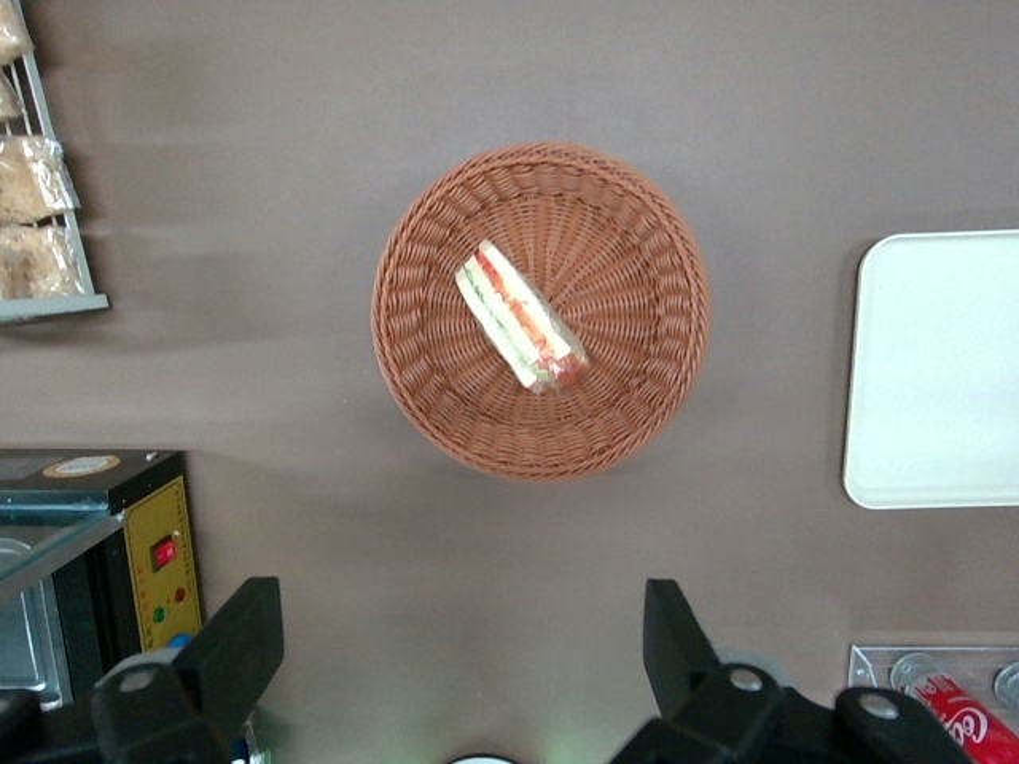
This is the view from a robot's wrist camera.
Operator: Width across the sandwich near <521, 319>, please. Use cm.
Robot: 5.2 centimeters
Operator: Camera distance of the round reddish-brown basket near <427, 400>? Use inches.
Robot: 22.6 inches
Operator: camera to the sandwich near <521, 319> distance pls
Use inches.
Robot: 19.2 inches
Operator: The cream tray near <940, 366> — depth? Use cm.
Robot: 58.4 centimeters
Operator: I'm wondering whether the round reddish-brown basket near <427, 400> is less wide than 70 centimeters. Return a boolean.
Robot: True
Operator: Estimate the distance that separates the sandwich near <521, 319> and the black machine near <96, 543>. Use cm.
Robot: 39.9 centimeters
